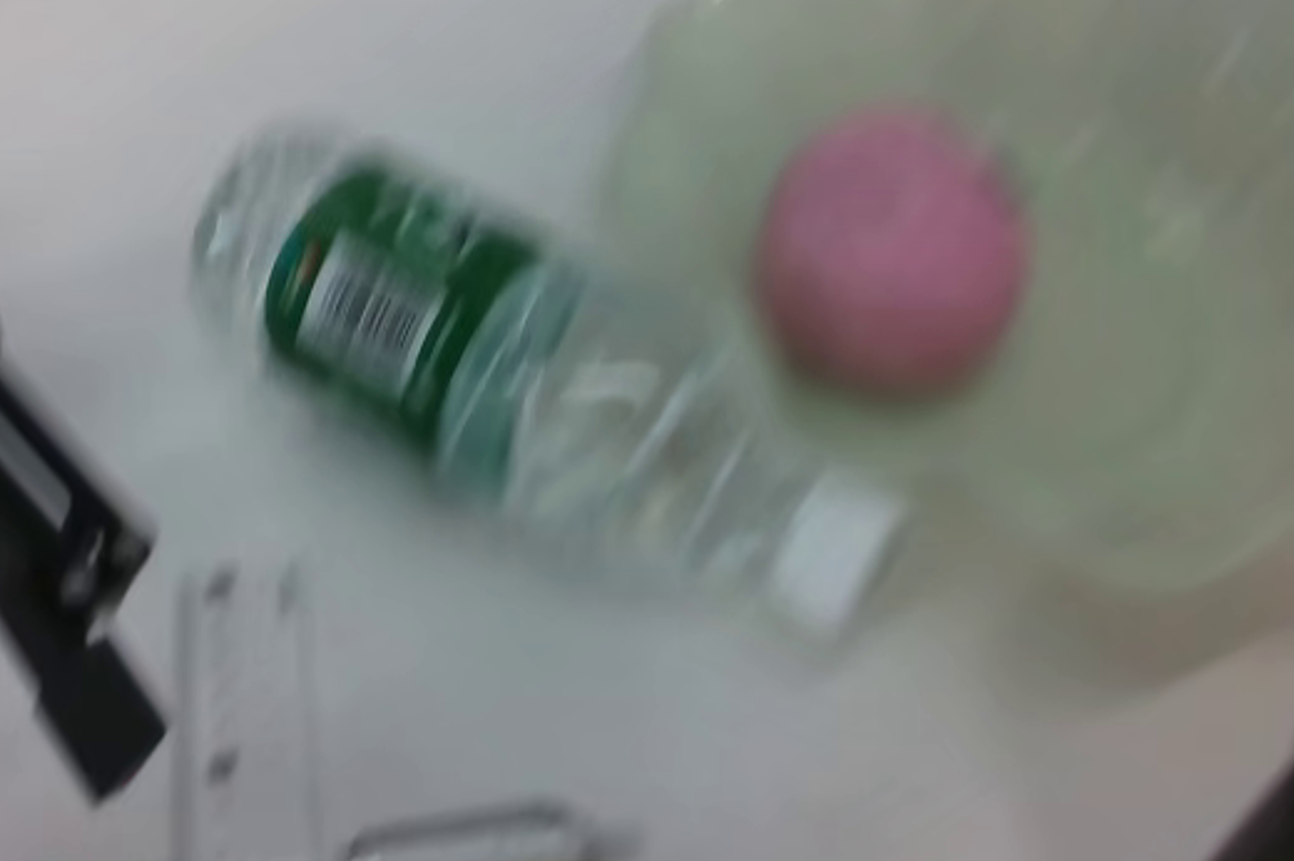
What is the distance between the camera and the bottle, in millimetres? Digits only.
328
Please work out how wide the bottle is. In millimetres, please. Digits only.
59
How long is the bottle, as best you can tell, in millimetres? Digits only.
180
